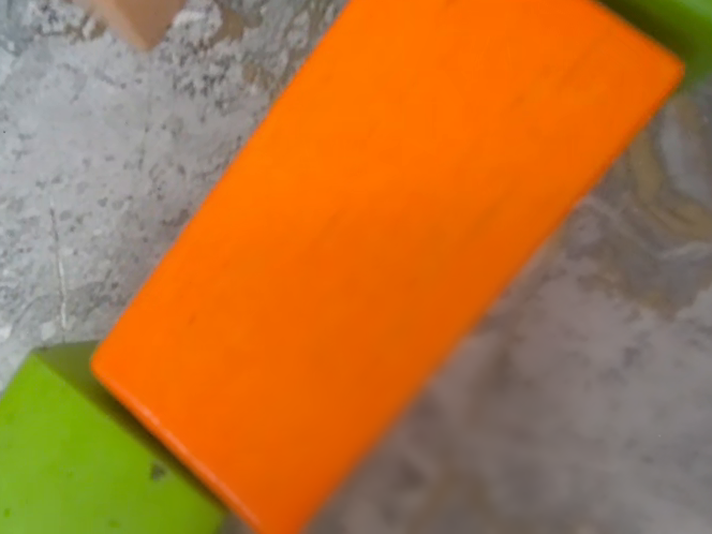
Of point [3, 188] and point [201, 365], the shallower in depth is point [201, 365].
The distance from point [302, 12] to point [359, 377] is 2.2 inches.
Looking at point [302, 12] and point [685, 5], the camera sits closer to point [685, 5].
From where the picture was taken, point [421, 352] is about 3.1 inches away.
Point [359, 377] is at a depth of 3.1 inches.
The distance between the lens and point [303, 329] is 3.1 inches.
